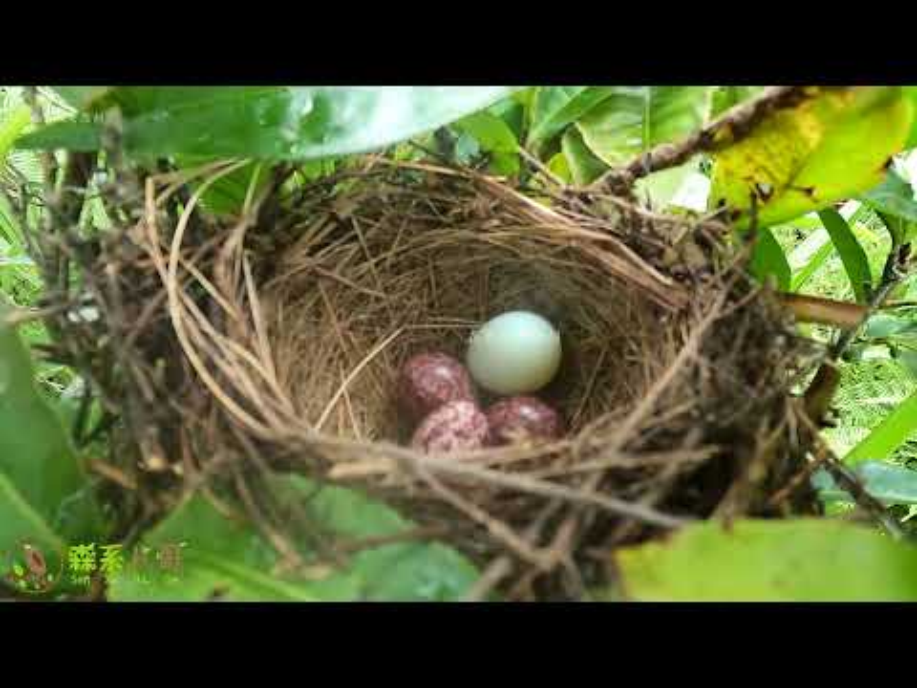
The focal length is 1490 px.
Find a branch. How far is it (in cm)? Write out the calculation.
Location: (703, 138)
Edges: (591, 190), (810, 86)
Span in pixels = √((810 − 591)² + (190 − 86)²) = 242 px
True span ≈ 5.0 cm
Depth = focal length × true span / span in pixels = 1490 × 5.0 / 242 = 30.8 cm
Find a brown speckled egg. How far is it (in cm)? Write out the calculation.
Location: (522, 421)
Edges: (488, 421), (562, 421)
Span in pixels = 562 − 488 = 74 px
True span ≈ 1.7 cm
Depth = focal length × true span / span in pixels = 1490 × 1.7 / 74 = 34.2 cm
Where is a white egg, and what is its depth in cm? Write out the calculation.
Location: (514, 354)
Edges: (469, 365), (558, 341)
Span in pixels = √((558 − 469)² + (365 − 341)²) = 92 px
True span ≈ 2.2 cm
Depth = focal length × true span / span in pixels = 1490 × 2.2 / 92 = 35.6 cm
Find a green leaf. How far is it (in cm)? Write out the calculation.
Location: (274, 117)
Edges: (29, 136), (511, 90)
Span in pixels = √((511 − 29)² + (136 − 90)²) = 484 px
True span ≈ 9.5 cm
Depth = focal length × true span / span in pixels = 1490 × 9.5 / 484 = 29.2 cm
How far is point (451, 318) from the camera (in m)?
0.38
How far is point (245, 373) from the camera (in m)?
0.29
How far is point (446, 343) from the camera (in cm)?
37.8
